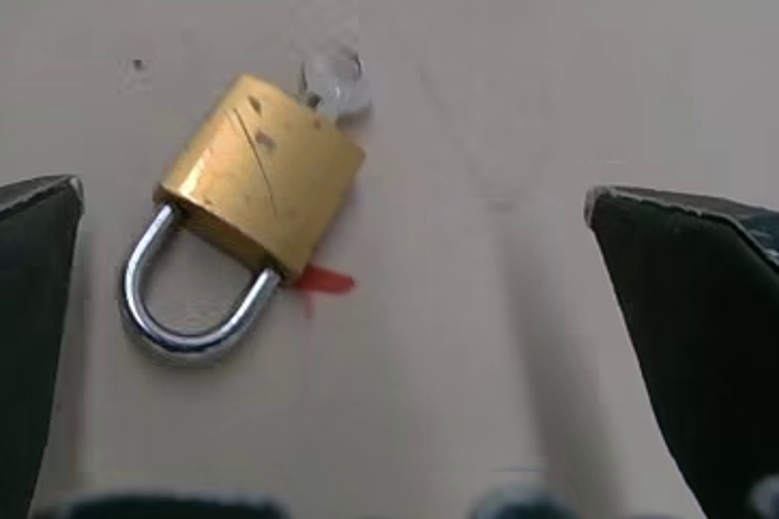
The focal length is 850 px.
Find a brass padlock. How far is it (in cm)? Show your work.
Position in the image: (258, 183)
Edge pixels: (151, 347), (310, 108)
Apparent size = √((310 − 151)² + (347 − 108)²) = 287 px
Physical size ≈ 4.0 cm
Depth = focal length × physical size / apparent size = 850 × 4.0 / 287 = 11.8 cm
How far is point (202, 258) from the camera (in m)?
0.114
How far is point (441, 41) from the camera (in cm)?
14.3
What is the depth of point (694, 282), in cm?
8.0
